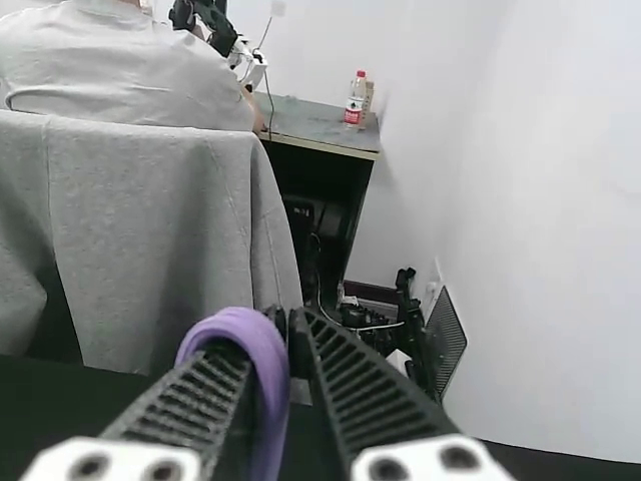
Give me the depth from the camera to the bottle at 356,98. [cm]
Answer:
Approx. 172.5 cm.
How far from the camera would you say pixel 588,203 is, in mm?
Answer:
Approx. 764 mm.
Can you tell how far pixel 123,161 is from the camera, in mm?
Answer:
Approx. 583 mm.
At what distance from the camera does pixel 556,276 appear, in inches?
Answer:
Approx. 32.3 in.
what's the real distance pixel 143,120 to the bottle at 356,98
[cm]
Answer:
Approx. 118.0 cm.
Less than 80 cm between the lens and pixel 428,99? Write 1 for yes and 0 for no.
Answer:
0
